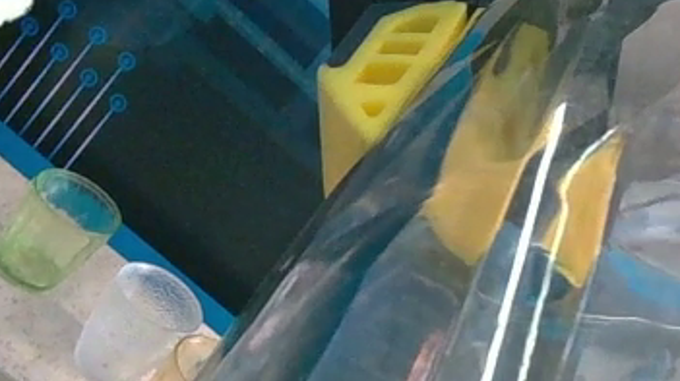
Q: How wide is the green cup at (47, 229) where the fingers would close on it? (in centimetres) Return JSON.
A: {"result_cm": 7}
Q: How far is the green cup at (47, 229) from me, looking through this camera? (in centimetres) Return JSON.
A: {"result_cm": 58}
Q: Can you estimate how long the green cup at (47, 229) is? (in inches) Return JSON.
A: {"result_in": 4}
